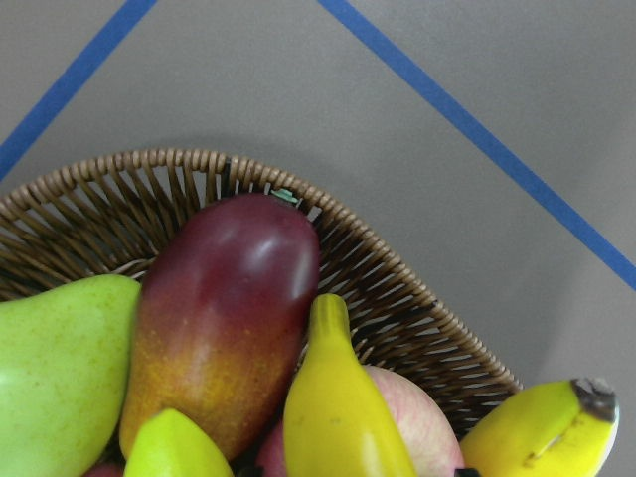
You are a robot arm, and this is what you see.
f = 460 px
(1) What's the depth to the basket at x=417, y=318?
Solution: approximately 19.9 centimeters
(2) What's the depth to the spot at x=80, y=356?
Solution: approximately 15.8 centimeters
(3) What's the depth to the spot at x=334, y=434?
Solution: approximately 12.0 centimeters
